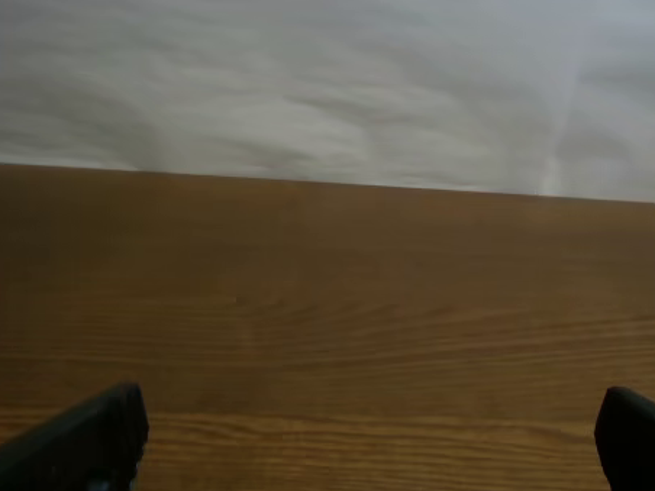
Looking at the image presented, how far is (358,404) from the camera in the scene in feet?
1.055

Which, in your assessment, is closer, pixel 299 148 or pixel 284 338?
pixel 284 338

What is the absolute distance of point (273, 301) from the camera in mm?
419

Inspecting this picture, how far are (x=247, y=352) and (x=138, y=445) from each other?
0.875ft

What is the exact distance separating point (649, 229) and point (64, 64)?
76.3 cm

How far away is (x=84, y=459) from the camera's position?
85mm

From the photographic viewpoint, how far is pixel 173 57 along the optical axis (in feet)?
1.929

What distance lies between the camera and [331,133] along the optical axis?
2.037 feet

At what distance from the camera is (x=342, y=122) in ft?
2.006

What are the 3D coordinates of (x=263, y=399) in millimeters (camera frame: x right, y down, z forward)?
(-43, 105, 326)

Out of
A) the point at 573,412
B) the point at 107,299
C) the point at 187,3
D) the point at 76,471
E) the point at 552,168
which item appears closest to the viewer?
the point at 76,471

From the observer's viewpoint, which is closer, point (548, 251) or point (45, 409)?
point (45, 409)

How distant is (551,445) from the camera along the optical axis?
291mm

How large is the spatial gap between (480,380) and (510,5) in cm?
43.2

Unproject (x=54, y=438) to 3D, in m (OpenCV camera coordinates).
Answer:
(-0.043, 0.031, 0.079)

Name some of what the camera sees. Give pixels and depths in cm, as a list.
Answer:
- pale wall [376, 81]: 58.1 cm

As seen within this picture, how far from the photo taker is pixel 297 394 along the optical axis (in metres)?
0.330

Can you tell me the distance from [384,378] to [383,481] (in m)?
0.081
